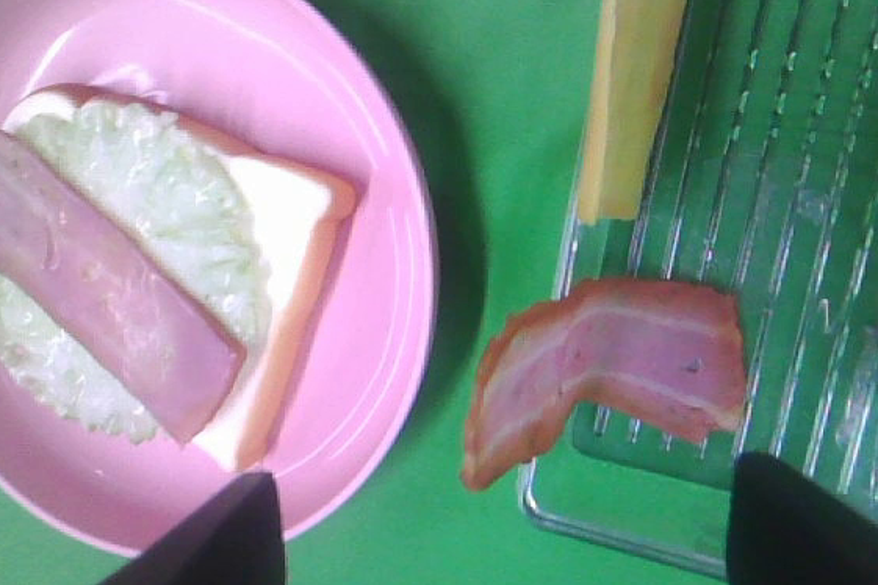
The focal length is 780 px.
Suppose the bacon strip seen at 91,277 gets flicked horizontally so it leaves the picture as soon as possible. Does it go left or right?
Answer:
Left.
If the tray seen at 808,129 were shoved to the left across the picture, would it head toward the edge or the middle?
Answer:
The middle.
